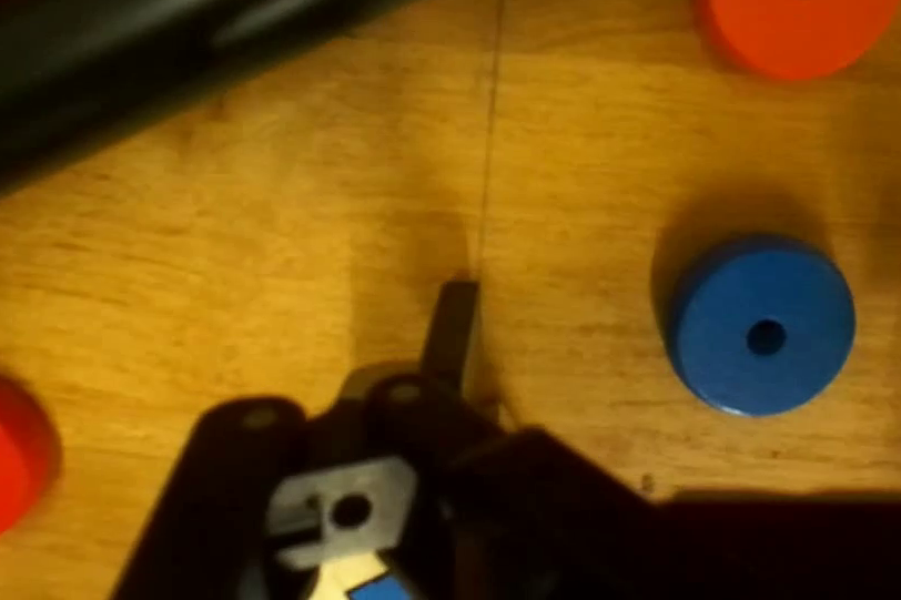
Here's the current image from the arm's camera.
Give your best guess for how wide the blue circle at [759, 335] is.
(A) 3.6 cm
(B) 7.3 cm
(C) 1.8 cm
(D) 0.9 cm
(A)
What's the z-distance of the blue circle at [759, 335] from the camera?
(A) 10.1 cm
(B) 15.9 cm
(B)
